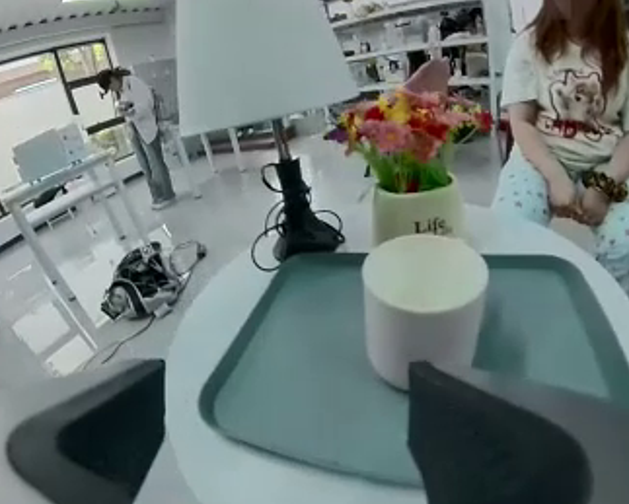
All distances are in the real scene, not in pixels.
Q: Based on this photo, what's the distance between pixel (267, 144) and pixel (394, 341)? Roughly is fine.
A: 4.13 m
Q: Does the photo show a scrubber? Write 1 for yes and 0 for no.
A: 0
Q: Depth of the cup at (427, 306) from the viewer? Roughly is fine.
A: 0.17 m
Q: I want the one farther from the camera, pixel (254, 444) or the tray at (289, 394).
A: the tray at (289, 394)
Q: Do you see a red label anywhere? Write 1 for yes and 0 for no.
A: 0
